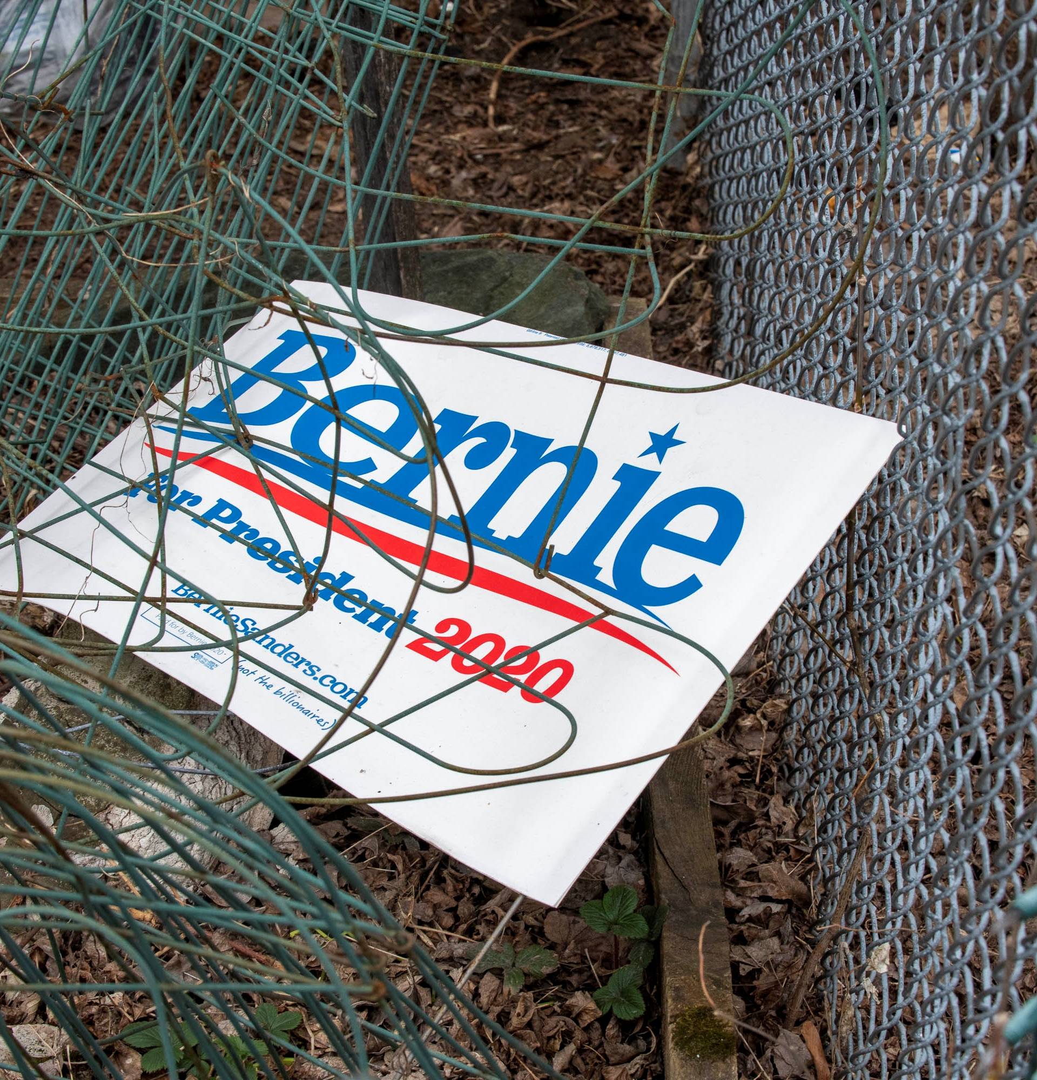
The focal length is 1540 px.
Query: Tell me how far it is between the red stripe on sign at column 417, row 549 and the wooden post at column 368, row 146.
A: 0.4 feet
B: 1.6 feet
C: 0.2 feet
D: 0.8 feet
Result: B
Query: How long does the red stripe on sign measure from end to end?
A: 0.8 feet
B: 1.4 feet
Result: B
